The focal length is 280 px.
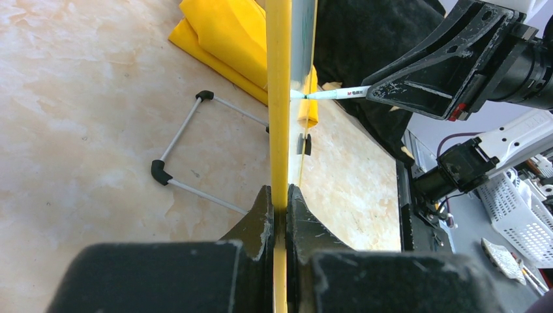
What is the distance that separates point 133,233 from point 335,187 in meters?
0.29

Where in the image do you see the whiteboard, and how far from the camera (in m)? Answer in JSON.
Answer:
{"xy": [278, 98], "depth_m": 0.076}

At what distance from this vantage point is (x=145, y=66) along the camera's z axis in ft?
1.08

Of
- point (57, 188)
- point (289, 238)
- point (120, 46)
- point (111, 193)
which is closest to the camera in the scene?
point (289, 238)

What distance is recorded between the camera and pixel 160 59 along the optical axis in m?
0.35

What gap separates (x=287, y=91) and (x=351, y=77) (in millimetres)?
585

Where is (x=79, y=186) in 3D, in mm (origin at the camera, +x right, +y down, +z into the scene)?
(-154, 23, 212)

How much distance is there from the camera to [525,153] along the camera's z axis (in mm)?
490

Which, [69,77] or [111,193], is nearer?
[111,193]

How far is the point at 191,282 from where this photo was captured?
0.03m

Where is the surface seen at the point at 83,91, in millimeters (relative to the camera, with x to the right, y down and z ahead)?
(-186, -61, 261)

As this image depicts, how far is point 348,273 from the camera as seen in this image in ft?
0.10

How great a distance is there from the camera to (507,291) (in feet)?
1.96

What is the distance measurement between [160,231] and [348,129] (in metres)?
0.45

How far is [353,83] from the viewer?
62.3 centimetres

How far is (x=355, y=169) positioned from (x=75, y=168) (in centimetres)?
41.2

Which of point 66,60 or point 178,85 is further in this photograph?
point 178,85

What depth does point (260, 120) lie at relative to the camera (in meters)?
0.41
